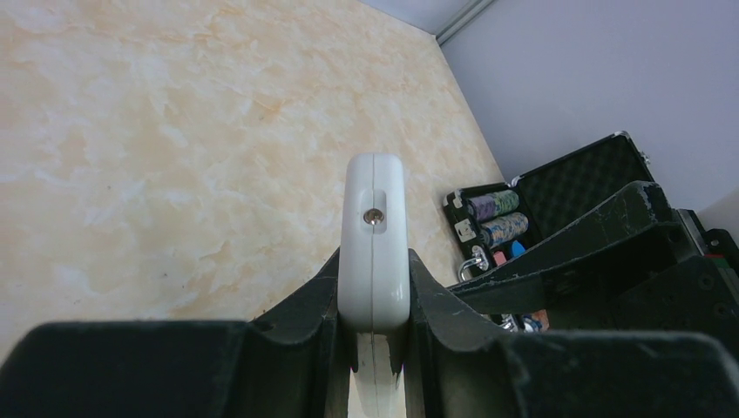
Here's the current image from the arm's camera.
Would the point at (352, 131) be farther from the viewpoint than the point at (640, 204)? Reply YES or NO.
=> YES
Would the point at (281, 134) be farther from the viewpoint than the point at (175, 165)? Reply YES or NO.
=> YES
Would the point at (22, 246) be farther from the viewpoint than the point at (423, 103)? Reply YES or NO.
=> NO
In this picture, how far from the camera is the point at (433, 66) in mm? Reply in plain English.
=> The camera is separated from the point at (433, 66) by 777 millimeters.
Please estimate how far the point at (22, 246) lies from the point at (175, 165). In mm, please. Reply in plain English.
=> The straight-line distance between the point at (22, 246) and the point at (175, 165) is 112 millimeters.
